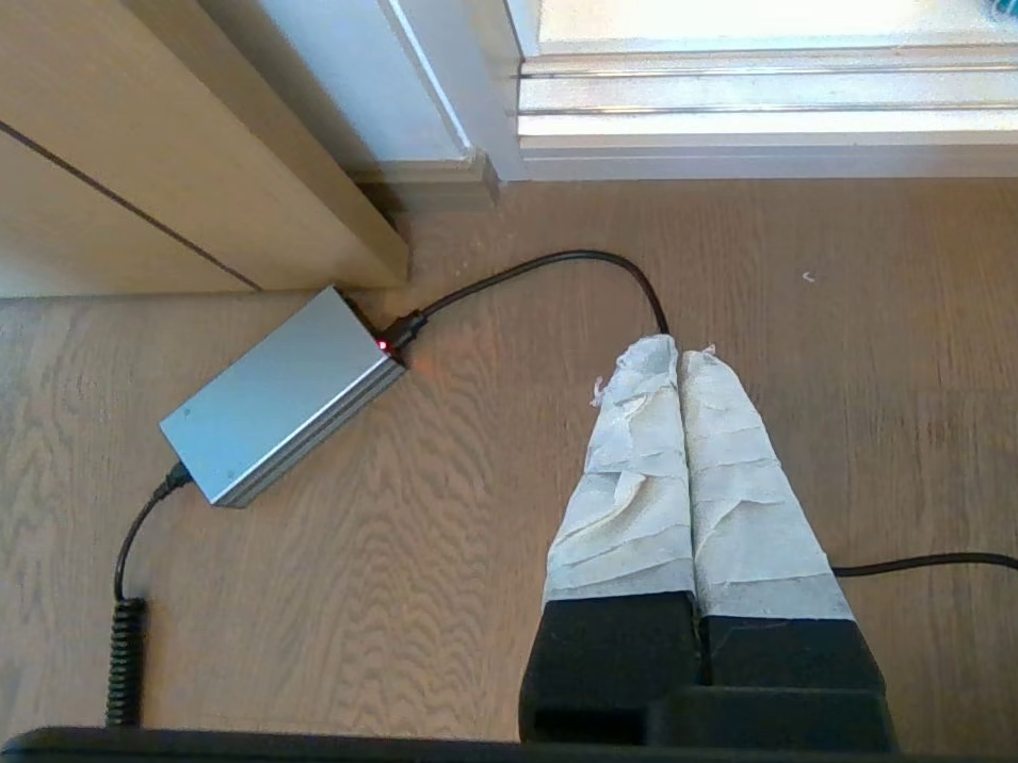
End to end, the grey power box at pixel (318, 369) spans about 21.8 cm.
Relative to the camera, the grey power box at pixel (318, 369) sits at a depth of 67.7 cm.
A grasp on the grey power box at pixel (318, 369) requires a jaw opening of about 11.3 cm.
